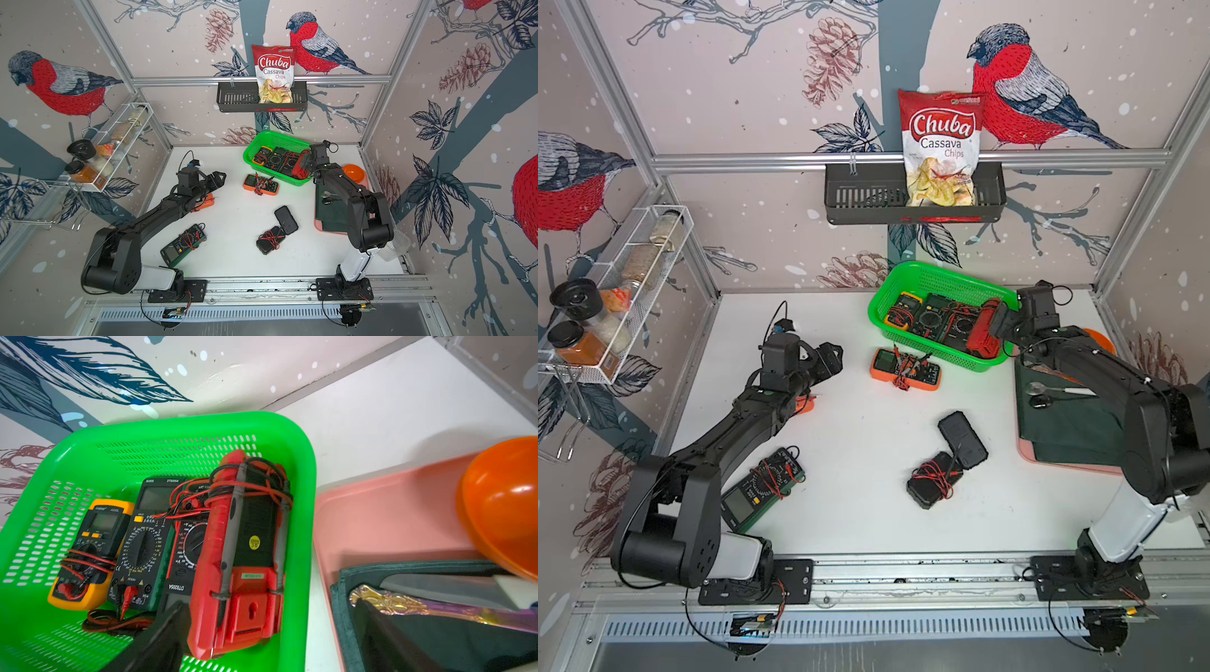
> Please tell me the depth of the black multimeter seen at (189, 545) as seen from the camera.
22.7 centimeters
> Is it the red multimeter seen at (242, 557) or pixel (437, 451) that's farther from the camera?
pixel (437, 451)
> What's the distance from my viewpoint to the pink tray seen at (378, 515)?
22.0 centimeters
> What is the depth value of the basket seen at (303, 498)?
15.3 centimeters
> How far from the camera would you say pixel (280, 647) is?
12.7 centimeters
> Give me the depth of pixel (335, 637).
19.0 centimeters
